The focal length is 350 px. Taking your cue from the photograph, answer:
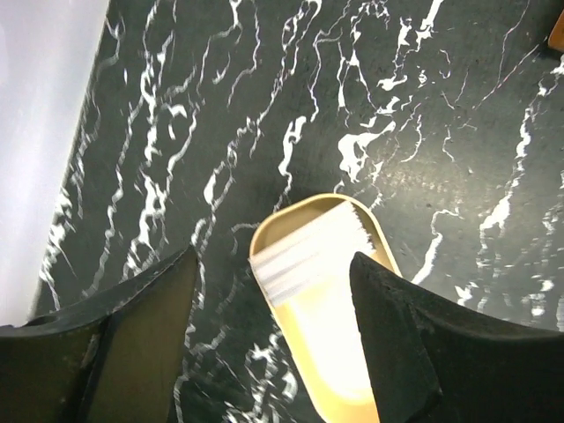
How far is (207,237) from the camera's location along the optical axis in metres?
0.322

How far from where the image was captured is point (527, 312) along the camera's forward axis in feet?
0.904

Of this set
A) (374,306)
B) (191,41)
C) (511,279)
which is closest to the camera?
(374,306)

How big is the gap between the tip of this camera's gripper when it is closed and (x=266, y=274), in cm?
10.5

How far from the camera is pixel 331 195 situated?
0.964ft

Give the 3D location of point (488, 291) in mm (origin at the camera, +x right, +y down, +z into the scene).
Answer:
(174, 63, 280)

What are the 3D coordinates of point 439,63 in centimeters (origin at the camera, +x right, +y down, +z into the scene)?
(13.0, -12.0, 27.2)

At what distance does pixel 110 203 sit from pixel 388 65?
28.3 centimetres

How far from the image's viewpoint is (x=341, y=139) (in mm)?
291

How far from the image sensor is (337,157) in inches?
11.54

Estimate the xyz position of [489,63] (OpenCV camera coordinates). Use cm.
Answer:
(16.6, -11.7, 26.5)

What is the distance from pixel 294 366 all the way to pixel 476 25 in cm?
32.2

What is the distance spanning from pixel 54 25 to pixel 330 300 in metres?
0.341

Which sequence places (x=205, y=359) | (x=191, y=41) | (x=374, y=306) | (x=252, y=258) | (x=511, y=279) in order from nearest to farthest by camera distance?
1. (x=374, y=306)
2. (x=252, y=258)
3. (x=511, y=279)
4. (x=191, y=41)
5. (x=205, y=359)

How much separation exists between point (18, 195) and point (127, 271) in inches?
4.92

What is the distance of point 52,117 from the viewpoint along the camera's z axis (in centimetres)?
32.5

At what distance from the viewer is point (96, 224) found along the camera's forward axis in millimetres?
343

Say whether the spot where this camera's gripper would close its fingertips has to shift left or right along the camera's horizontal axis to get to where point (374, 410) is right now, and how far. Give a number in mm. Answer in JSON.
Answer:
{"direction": "right", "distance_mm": 32}

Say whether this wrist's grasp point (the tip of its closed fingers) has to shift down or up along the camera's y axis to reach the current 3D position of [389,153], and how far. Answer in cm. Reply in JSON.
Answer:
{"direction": "up", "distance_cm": 6.9}

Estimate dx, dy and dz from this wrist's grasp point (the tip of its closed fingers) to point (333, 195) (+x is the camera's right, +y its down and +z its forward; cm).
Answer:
(5.1, -3.5, 14.4)

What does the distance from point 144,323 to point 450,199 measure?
26.2cm

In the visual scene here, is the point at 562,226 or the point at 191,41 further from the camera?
the point at 191,41

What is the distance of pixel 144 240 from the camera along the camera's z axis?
13.17 inches

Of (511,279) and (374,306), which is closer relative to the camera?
(374,306)

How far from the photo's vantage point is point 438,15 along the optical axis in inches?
10.58

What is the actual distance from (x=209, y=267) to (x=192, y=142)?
11.7cm

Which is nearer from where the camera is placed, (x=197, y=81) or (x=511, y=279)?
(x=511, y=279)
